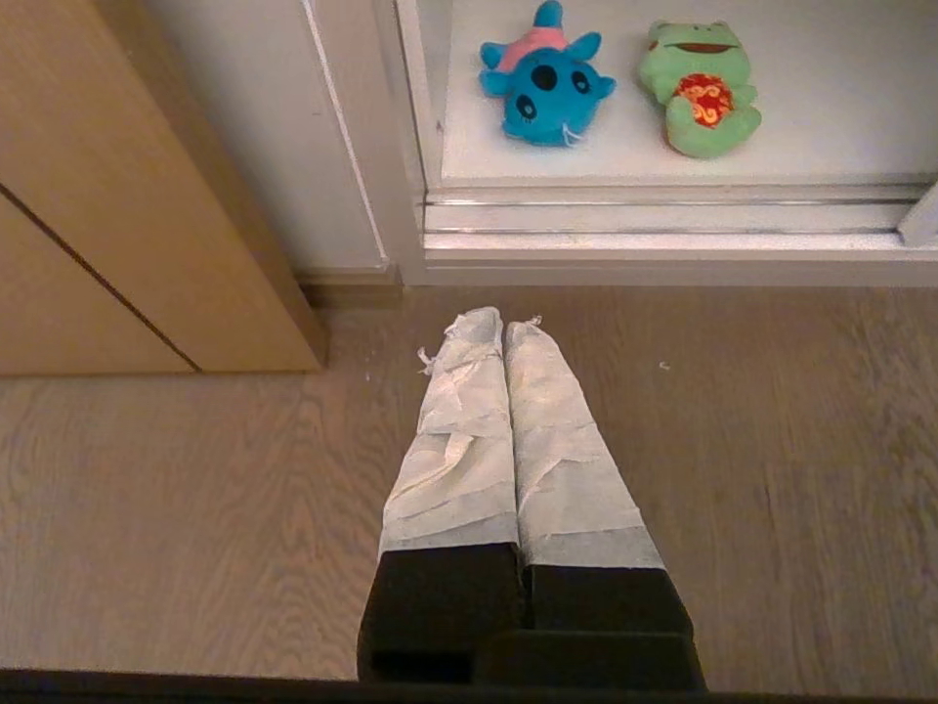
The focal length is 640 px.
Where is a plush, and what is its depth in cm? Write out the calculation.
Pixel: (537, 74)
Opposite edges: (504, 111), (599, 44)
Size in pixels = √((599 - 504)² + (111 - 44)²) = 116 px
Real size ≈ 15.4 cm
Depth = focal length · real size / size in pixels = 640 · 15.4 / 116 = 85.0 cm
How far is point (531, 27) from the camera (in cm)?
92.2
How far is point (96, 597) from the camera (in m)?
0.74
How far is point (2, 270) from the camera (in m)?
0.58
